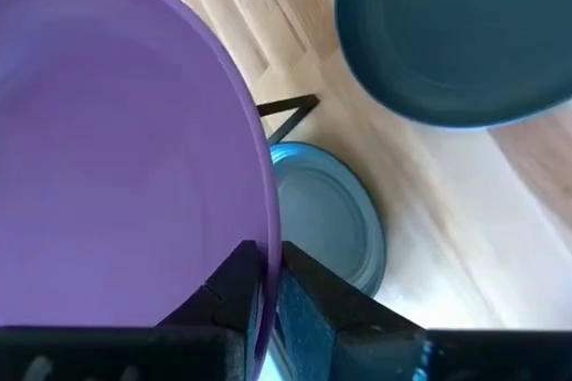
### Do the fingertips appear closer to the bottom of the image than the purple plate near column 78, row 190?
Yes.

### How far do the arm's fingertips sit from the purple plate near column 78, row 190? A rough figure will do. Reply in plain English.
About 9 cm straight-line.

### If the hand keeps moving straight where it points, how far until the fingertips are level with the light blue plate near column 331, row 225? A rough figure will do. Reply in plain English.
25 cm along the approach axis.

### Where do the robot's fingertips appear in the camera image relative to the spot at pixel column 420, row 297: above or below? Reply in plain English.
In the camera image, the robot's fingertips are above the spot at pixel column 420, row 297.

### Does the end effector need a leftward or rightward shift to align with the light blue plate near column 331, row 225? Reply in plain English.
From what I can see, right.

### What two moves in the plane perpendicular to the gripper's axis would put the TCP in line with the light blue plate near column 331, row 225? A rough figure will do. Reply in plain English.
Move the gripper 9 cm to the right and 10 cm down.

